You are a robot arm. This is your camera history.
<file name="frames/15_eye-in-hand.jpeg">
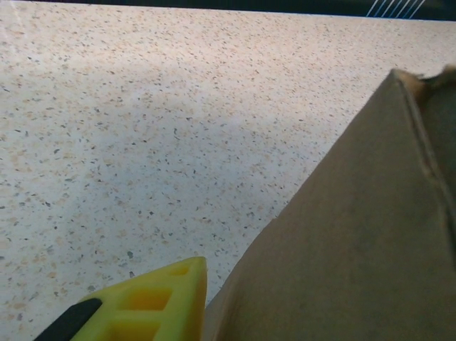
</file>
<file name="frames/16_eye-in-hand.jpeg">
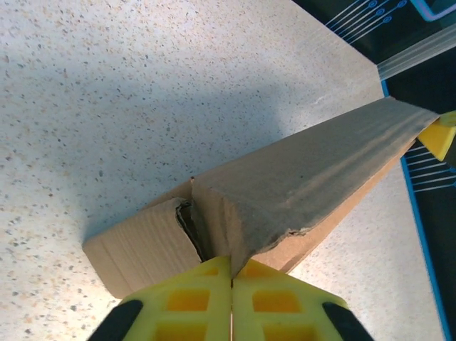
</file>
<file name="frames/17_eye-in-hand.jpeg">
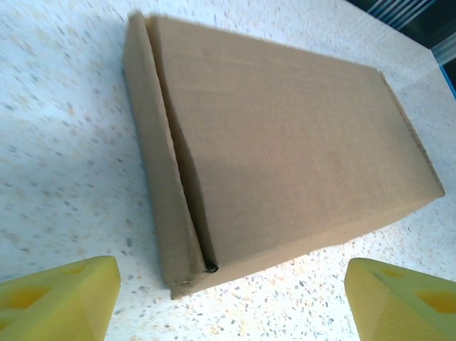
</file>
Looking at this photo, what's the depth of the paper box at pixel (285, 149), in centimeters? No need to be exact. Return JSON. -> {"answer_cm": 18}
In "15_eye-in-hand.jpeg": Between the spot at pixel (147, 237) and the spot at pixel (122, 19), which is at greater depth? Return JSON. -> {"answer": "spot at pixel (122, 19)"}
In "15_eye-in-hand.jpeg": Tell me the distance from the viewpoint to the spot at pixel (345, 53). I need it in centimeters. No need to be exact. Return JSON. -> {"answer_cm": 36}
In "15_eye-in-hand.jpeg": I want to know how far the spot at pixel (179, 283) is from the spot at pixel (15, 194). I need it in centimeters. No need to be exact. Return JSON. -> {"answer_cm": 16}
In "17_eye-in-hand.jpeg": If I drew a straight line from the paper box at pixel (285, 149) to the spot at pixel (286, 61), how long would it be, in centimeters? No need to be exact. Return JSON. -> {"answer_cm": 9}
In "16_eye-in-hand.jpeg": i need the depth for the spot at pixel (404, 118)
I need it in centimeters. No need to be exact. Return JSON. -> {"answer_cm": 22}
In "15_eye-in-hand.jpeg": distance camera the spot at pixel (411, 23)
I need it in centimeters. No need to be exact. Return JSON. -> {"answer_cm": 47}
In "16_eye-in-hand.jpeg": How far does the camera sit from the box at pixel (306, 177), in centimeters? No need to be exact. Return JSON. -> {"answer_cm": 11}
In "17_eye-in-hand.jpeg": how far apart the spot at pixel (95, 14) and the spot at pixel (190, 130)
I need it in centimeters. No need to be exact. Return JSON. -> {"answer_cm": 15}
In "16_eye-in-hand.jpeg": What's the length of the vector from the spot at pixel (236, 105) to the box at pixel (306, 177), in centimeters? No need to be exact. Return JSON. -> {"answer_cm": 27}
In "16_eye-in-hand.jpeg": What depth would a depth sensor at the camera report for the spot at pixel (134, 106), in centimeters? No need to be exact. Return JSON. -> {"answer_cm": 27}
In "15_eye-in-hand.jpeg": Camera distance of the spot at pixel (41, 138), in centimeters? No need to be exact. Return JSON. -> {"answer_cm": 19}
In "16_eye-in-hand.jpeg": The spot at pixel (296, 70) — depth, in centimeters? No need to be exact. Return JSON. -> {"answer_cm": 49}
